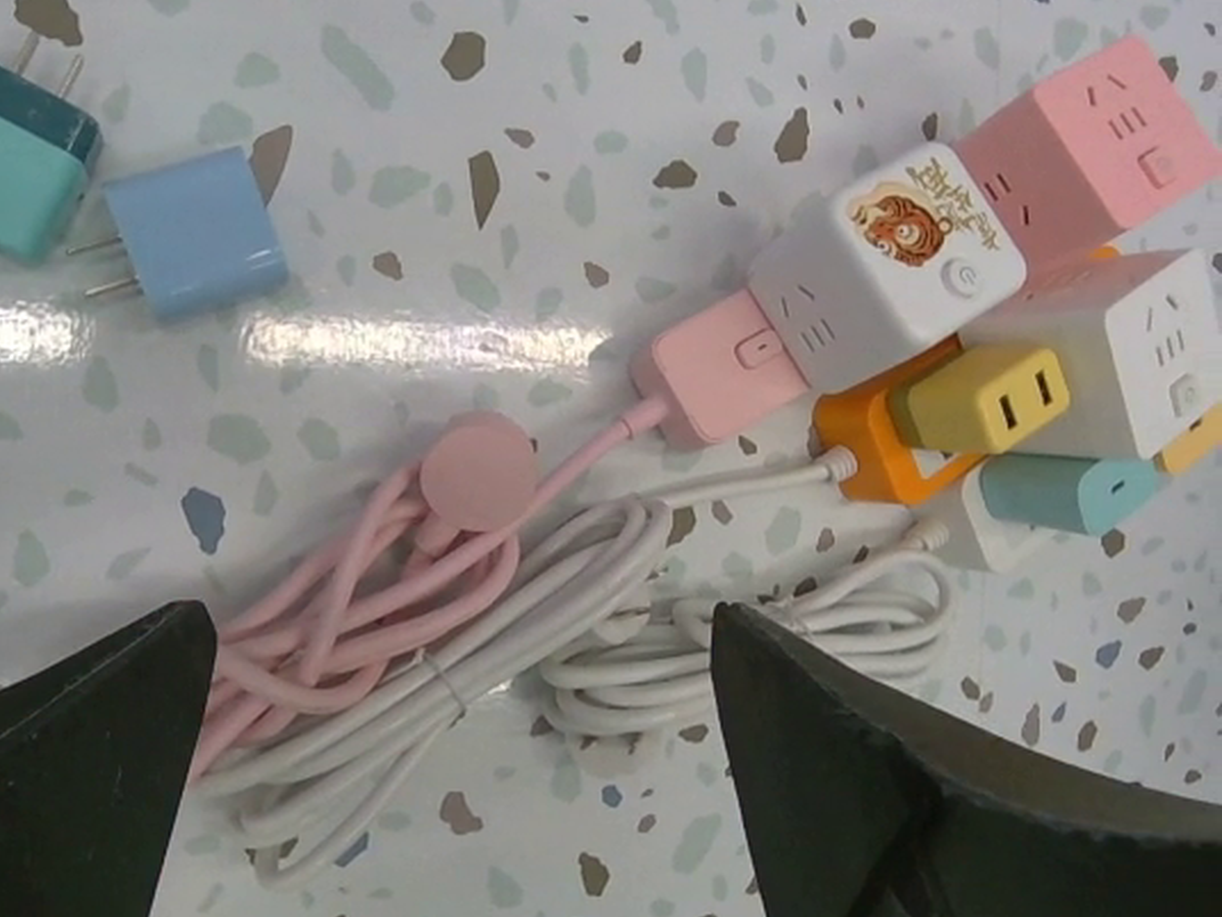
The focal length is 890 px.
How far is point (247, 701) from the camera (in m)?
0.263
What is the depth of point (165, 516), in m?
0.282
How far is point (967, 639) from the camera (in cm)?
40.4
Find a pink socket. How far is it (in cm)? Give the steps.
Pixel: (710, 363)
Edge pixels: (684, 320), (745, 426)
Size in pixels = sqrt((745 - 684)^2 + (426 - 320)^2) = 122 px
Real size ≈ 4.4 cm
Depth = focal length * real size / size in pixels = 890 * 4.4 / 122 = 32.1 cm
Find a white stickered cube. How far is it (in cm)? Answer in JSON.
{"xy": [885, 261], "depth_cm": 26.8}
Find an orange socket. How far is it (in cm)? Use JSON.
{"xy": [876, 448], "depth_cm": 34.3}
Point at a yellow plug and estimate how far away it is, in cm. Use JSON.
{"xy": [990, 398], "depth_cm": 30.0}
